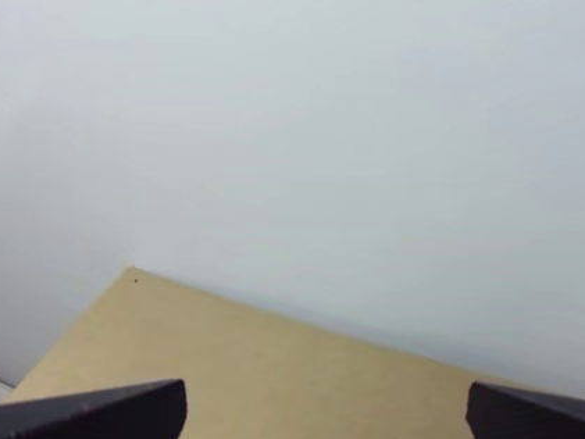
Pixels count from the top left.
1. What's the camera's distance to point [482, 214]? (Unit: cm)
51.3 centimeters
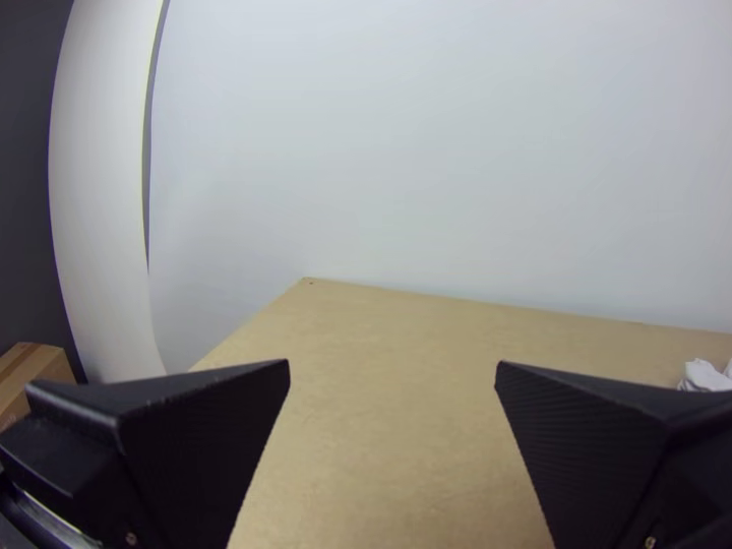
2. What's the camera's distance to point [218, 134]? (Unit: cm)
57.8 centimeters
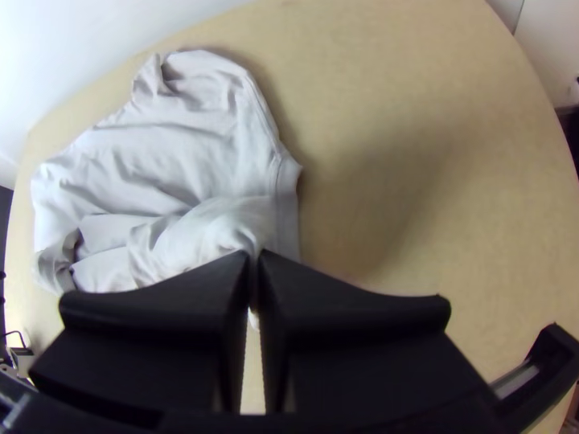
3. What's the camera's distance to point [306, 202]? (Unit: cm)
26.5 centimeters
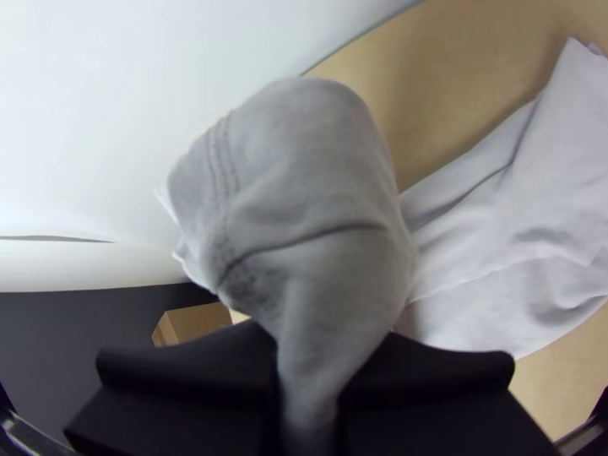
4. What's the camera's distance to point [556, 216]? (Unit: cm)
17.8 centimeters
